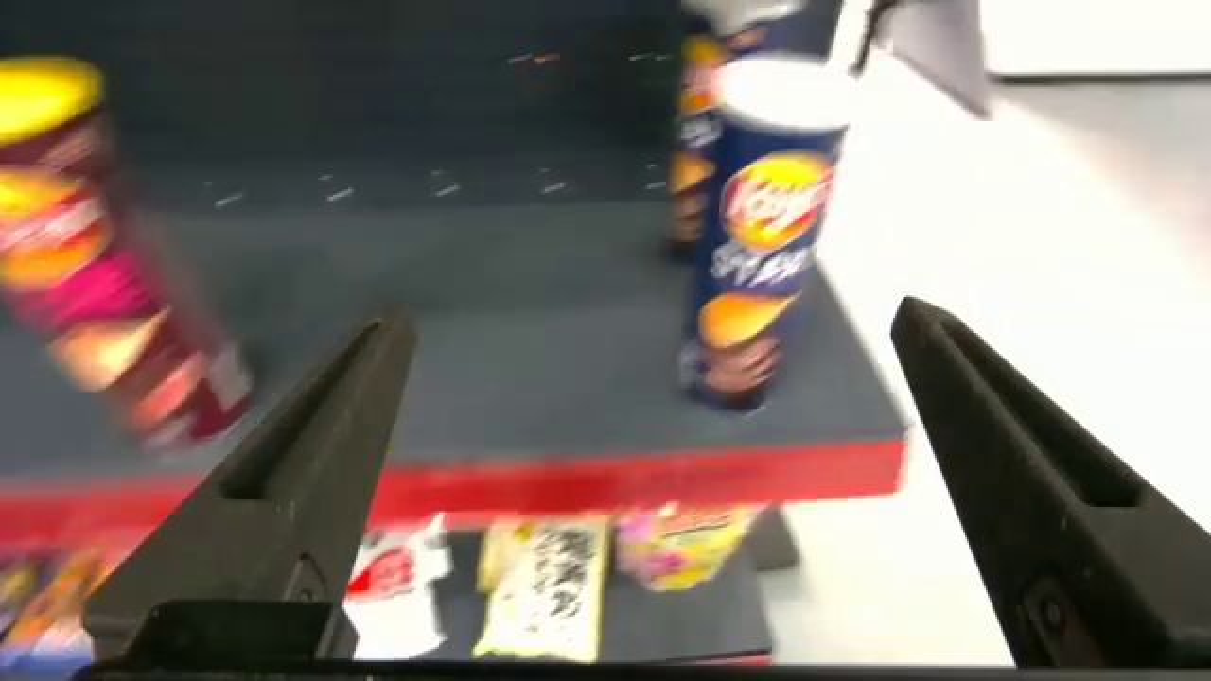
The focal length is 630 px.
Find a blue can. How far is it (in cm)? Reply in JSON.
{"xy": [784, 95], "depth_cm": 29.9}
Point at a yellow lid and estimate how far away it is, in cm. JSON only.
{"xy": [31, 104], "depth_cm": 25.3}
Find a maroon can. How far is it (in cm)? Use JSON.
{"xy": [144, 350], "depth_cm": 32.5}
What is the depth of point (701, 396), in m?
0.409
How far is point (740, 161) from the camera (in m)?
0.299
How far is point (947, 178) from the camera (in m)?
2.546
